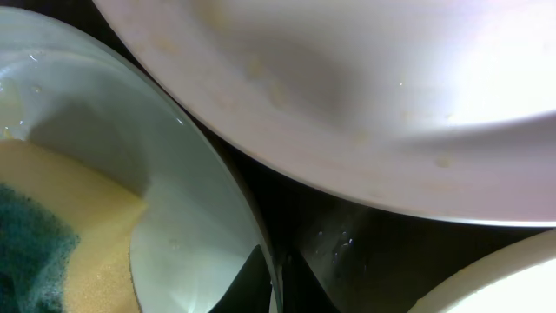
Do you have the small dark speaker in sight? No.
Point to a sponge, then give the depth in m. <52, 243>, 0.088 metres
